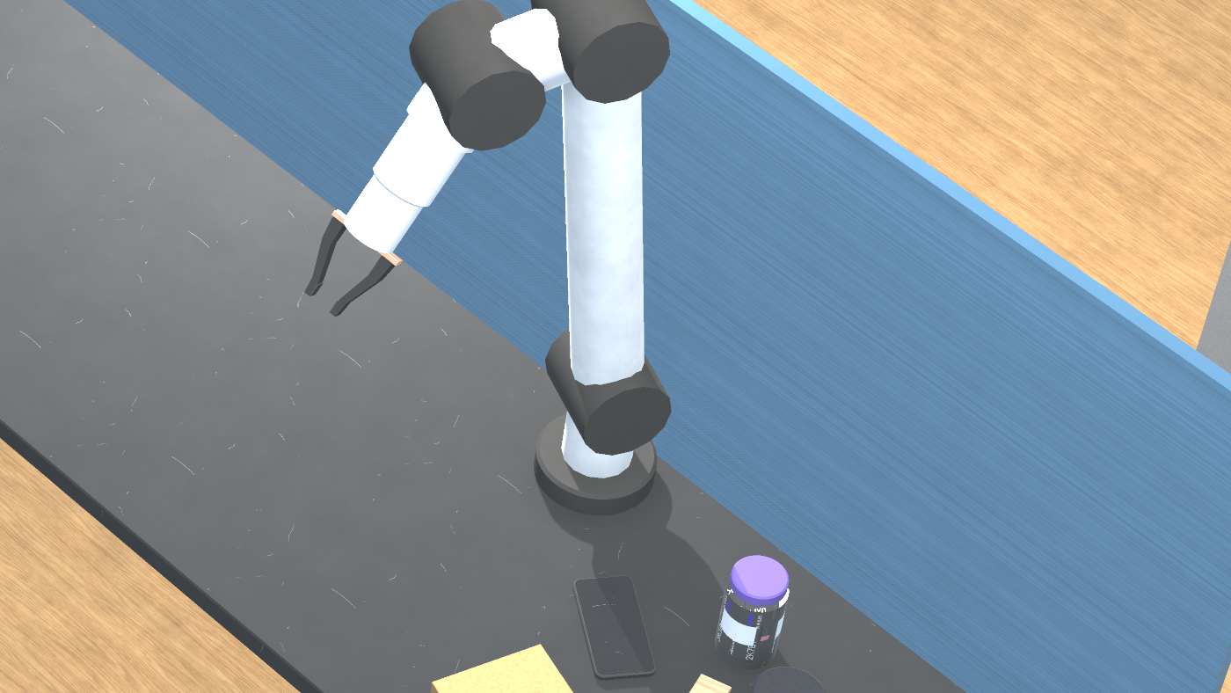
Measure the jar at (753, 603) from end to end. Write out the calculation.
Physical size ≈ 13.1 cm
Edges: (740, 668), (764, 557)
Size in pixels = √((764 - 740)² + (668 - 557)²) = 114 px
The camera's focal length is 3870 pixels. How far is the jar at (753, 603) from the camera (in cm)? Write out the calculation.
Distance from the camera = focal length × physical size / size in pixels = 3870 × 13.1 / 114 = 444.7 cm
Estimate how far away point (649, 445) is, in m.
4.413
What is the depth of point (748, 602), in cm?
416.2
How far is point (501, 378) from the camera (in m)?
4.510
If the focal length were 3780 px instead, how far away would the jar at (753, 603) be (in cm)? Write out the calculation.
Distance from the camera = focal length × physical size / size in pixels = 3780 × 13.1 / 114 = 434.4 cm
